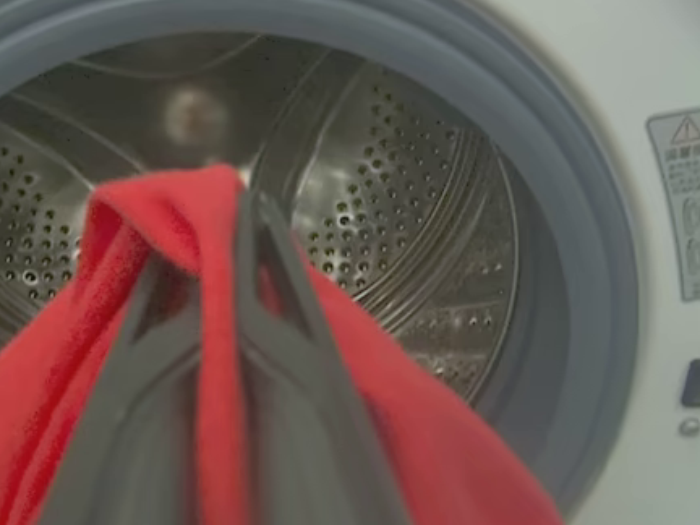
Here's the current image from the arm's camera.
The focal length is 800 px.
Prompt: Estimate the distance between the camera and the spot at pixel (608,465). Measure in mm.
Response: 384 mm

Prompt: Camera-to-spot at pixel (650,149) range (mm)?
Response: 315 mm

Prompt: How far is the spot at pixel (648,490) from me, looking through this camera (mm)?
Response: 393 mm

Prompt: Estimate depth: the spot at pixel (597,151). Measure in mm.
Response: 311 mm

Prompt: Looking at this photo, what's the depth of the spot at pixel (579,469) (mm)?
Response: 376 mm

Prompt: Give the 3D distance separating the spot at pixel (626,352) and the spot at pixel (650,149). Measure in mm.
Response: 87 mm

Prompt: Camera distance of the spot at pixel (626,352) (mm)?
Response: 352 mm

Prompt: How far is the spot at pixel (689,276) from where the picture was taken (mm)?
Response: 344 mm

